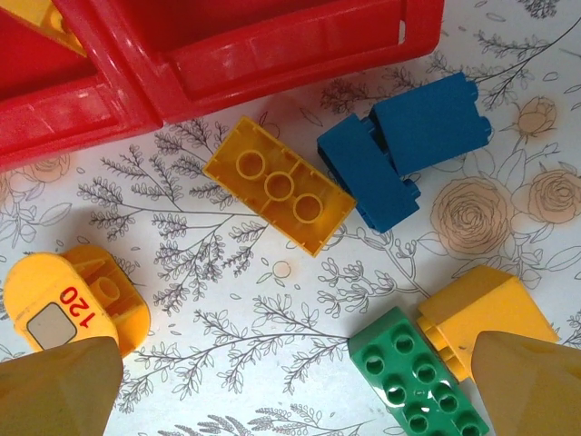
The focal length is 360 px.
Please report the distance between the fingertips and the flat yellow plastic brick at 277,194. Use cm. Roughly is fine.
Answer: 8 cm
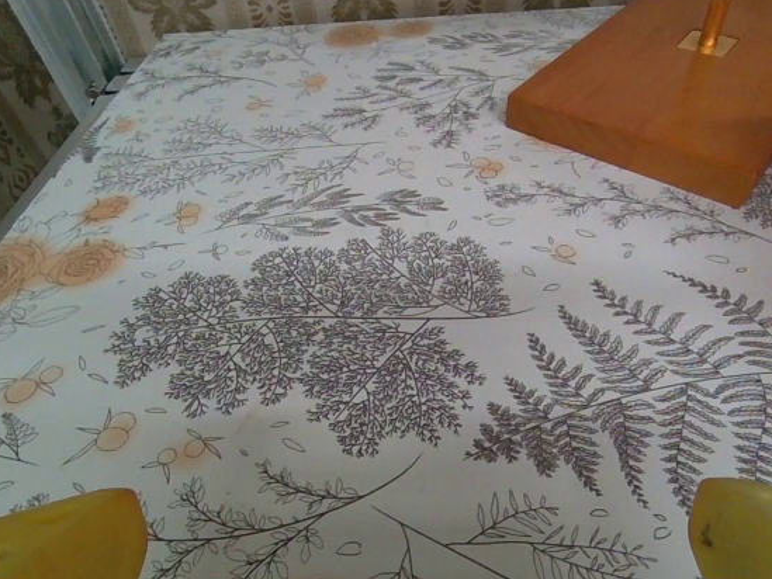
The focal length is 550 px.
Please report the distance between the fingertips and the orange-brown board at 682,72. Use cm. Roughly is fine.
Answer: 28 cm
